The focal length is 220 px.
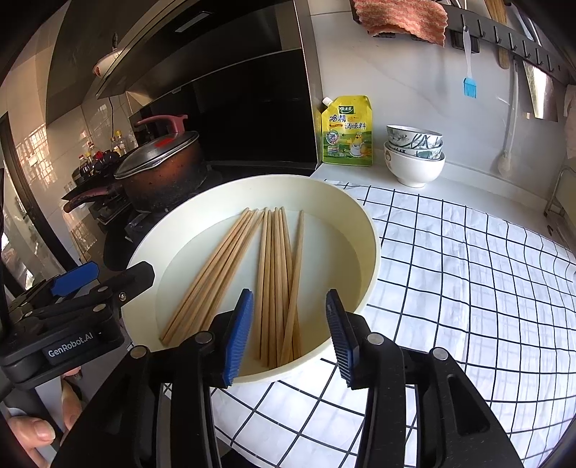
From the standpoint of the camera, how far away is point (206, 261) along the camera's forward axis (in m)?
0.29

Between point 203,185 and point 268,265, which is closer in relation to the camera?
point 268,265

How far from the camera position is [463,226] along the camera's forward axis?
29.0 cm

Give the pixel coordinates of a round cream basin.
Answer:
(371, 252)

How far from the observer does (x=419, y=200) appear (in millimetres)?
338

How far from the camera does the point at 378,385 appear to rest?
5.1 cm

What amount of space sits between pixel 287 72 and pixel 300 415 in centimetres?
57.5

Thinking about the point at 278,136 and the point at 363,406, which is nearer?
the point at 363,406

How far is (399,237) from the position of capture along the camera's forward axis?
30.3cm

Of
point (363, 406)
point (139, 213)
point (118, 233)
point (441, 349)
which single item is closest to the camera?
point (441, 349)

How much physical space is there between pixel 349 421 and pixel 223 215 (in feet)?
1.09

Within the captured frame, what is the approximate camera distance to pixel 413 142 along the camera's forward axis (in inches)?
12.61

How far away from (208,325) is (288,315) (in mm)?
85

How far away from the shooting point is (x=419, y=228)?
308 millimetres

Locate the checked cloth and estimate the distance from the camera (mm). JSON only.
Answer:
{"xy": [468, 288], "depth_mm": 217}

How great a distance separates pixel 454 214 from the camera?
0.30 m

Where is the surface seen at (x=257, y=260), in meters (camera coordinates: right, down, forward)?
(-0.041, 0.018, 0.278)

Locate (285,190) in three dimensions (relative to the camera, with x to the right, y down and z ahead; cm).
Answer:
(-0.5, -8.4, 32.7)

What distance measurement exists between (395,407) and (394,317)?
0.649 feet
